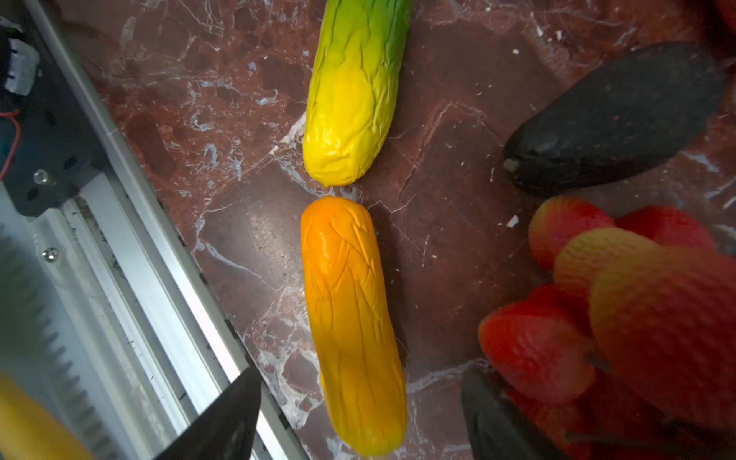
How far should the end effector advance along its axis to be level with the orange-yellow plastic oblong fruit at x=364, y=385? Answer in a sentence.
That'd be 0.017 m.
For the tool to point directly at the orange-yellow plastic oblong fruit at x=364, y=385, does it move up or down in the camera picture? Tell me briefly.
Down, toward the orange-yellow plastic oblong fruit at x=364, y=385.
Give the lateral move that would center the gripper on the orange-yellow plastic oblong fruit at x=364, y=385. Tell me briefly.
From here, 0.004 m to the right.
